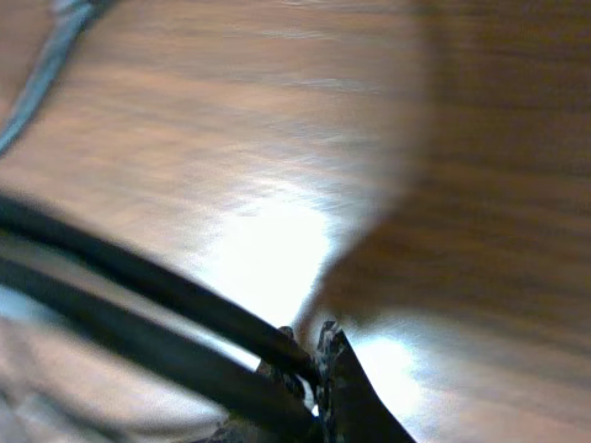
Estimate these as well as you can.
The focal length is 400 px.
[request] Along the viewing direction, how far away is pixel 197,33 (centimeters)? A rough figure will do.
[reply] I'd estimate 9cm.
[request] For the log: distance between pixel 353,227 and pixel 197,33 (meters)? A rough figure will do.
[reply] Estimated: 0.06m.
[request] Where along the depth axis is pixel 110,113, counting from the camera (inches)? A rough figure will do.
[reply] 4in or so.
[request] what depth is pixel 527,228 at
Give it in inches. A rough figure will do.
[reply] Somewhere near 3in.
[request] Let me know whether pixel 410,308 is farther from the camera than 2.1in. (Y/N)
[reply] Y
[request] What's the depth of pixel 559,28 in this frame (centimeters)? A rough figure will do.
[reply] Estimated at 7cm.
